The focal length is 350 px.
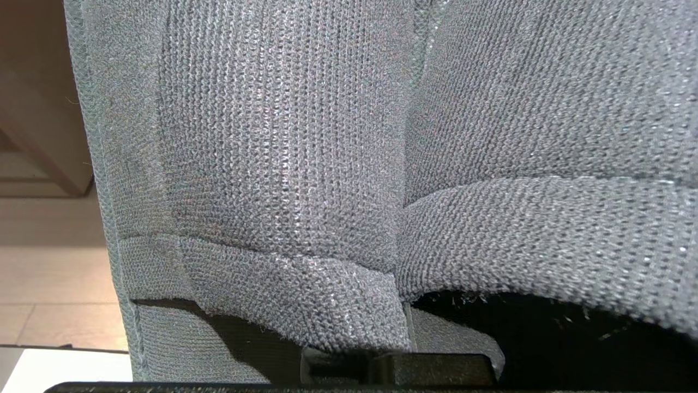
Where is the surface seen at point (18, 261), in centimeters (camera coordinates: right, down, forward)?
(-68.6, 13.5, 72.0)

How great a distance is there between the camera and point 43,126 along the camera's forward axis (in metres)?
0.68

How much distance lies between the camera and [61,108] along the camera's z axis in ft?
2.36

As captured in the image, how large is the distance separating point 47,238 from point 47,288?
0.393 feet

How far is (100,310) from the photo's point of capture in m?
0.67

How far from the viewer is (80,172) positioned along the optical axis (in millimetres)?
784

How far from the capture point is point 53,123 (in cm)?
69.7

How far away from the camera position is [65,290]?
0.69m

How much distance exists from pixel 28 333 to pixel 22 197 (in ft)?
1.10

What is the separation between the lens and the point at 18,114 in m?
0.63

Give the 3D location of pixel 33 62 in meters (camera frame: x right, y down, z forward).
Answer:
(-0.592, -0.248, 0.651)

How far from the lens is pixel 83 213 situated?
785mm

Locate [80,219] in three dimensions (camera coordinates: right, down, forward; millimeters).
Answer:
(-603, 53, 776)

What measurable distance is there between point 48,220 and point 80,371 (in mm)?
535

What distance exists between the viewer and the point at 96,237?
0.76m
